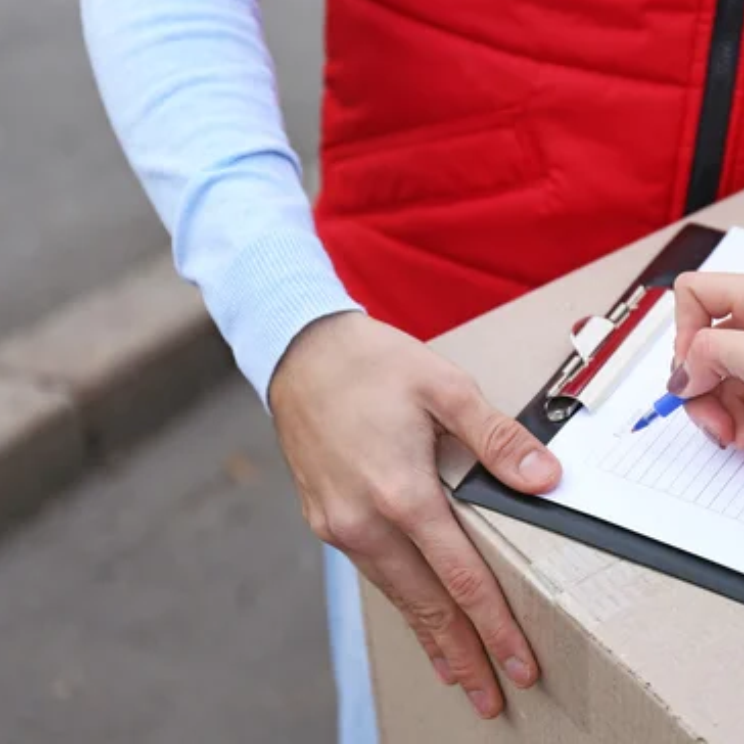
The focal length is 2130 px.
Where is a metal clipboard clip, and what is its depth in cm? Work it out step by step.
Pixel: (608, 350)
Edge pixels: (546, 417), (665, 287)
Span in pixels = √((665 - 546)² + (417 - 287)²) = 176 px
Actual span ≈ 7.9 cm
Distance = focal length · actual span / span in pixels = 2130 · 7.9 / 176 = 95.6 cm
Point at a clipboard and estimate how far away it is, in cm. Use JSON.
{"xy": [642, 548], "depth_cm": 85.5}
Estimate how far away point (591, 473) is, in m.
0.891
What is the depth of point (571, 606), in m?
0.837
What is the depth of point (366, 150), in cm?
113.0
